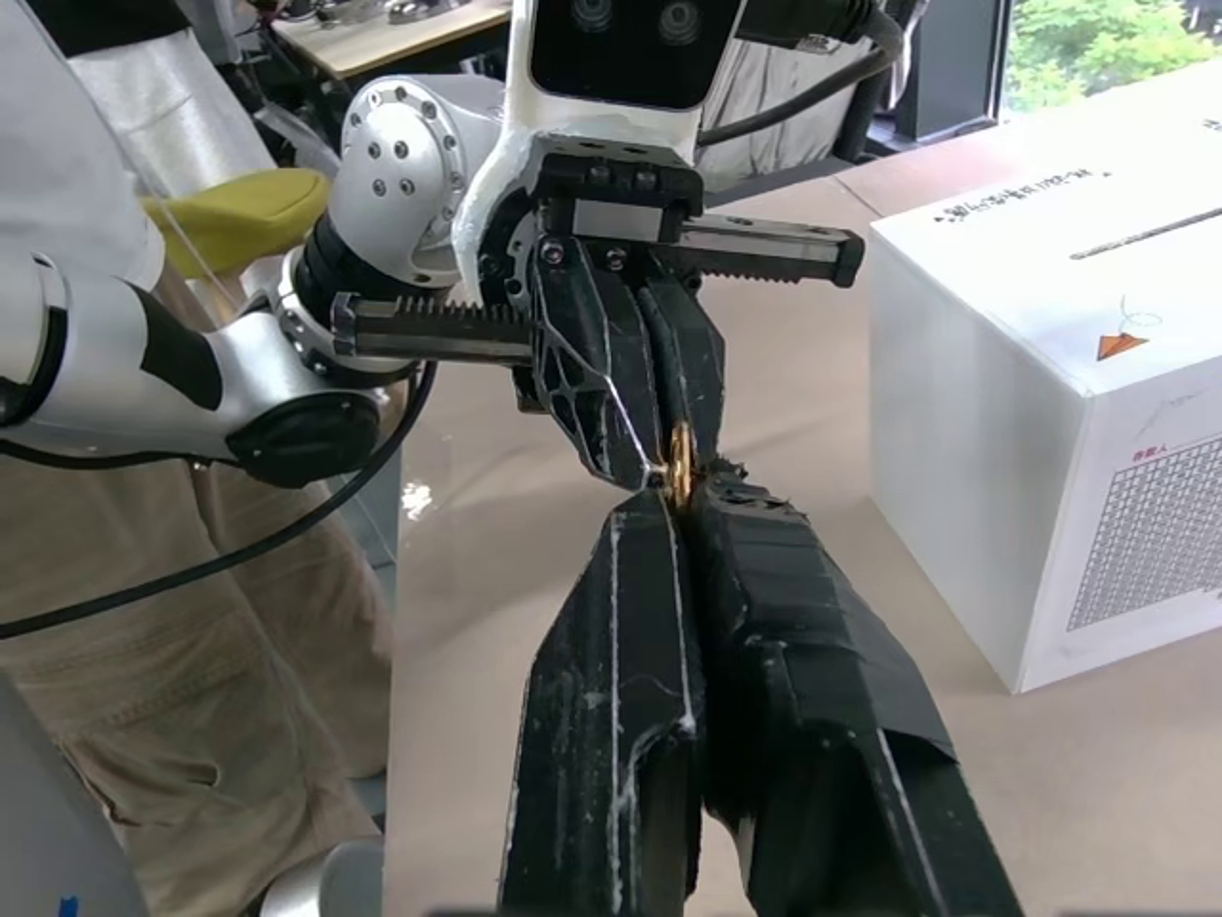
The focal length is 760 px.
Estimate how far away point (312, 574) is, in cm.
83.1
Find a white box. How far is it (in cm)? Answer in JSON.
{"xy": [1051, 472], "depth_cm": 22.6}
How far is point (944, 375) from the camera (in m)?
0.273
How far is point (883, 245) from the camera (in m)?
0.281
